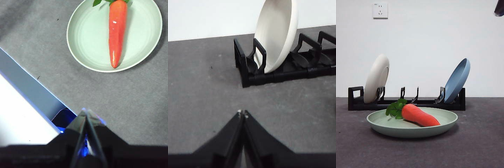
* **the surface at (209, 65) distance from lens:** 53 cm
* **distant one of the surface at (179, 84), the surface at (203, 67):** the surface at (203, 67)
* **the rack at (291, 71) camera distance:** 45 cm
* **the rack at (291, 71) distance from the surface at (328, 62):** 10 cm
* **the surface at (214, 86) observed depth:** 44 cm
